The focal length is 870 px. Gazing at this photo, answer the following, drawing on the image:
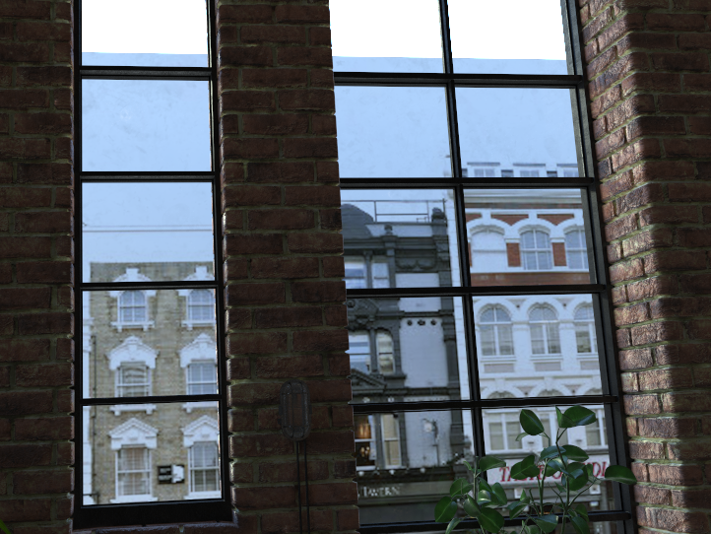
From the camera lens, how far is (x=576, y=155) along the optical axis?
290 cm

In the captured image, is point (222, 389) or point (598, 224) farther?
point (598, 224)

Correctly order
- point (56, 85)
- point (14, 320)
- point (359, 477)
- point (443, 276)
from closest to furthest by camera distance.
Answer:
point (14, 320) → point (56, 85) → point (359, 477) → point (443, 276)

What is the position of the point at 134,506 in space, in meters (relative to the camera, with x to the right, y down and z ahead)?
(-0.57, 0.62, 2.19)

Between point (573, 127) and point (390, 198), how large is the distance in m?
0.67

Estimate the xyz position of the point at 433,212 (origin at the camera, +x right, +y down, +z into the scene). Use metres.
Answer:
(0.24, -0.17, 2.75)

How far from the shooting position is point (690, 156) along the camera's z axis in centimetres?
266

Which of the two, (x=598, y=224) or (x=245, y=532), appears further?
(x=598, y=224)

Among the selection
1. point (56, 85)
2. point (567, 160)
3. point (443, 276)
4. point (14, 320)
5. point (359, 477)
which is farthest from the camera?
point (567, 160)

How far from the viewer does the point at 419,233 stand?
2721 millimetres

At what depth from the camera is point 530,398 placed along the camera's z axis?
2715 millimetres

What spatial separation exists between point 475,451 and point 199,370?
875 mm

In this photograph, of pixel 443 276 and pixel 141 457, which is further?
pixel 443 276

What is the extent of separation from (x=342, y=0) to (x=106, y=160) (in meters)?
0.96

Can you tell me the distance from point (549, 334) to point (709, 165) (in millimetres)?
667

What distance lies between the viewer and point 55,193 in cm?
219

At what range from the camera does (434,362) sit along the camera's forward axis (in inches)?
105

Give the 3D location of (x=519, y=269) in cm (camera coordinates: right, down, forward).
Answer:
(50, 1, 278)

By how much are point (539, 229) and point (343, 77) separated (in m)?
0.78

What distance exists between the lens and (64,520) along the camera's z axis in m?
2.06

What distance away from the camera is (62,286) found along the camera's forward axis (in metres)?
2.14

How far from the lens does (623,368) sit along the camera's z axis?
2.74m

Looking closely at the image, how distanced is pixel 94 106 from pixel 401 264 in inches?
40.5
